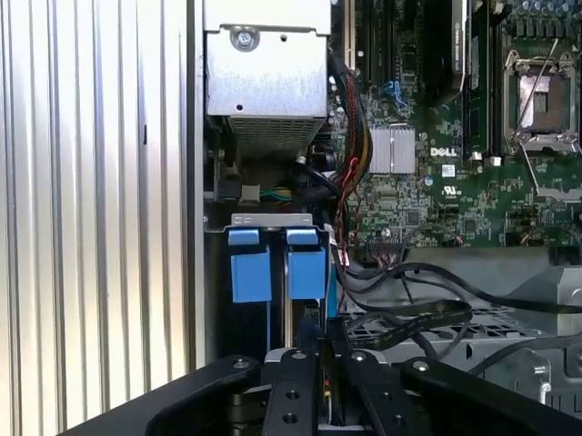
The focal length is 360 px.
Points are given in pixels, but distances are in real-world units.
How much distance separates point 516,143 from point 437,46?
0.13m

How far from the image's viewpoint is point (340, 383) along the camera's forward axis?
0.11m

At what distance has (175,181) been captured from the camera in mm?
342

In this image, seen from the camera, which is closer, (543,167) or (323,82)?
(323,82)

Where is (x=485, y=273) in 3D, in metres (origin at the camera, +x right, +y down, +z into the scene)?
(0.200, 0.053, 0.368)

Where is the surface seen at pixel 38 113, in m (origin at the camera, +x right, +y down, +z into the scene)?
(-0.230, -0.101, 0.326)

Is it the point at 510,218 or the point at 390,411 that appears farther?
the point at 510,218

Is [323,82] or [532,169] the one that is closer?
[323,82]

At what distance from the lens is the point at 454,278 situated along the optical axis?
358 mm

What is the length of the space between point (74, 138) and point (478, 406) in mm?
368

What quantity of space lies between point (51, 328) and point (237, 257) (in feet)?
0.81

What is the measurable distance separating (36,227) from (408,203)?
0.35 metres

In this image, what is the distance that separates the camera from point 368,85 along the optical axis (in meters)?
0.34

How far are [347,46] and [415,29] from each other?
73mm

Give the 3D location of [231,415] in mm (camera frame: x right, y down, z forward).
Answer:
(-16, 52, 96)

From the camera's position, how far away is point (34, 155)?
0.33m

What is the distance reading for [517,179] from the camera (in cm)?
35.7

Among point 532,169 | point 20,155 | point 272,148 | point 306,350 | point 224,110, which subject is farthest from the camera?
point 532,169

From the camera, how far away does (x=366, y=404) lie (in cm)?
8.3

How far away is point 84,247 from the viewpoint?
0.33m

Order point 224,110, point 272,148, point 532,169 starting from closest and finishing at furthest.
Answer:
point 224,110 < point 272,148 < point 532,169

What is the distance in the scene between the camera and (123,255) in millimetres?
337

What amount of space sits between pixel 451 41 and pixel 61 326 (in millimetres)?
415
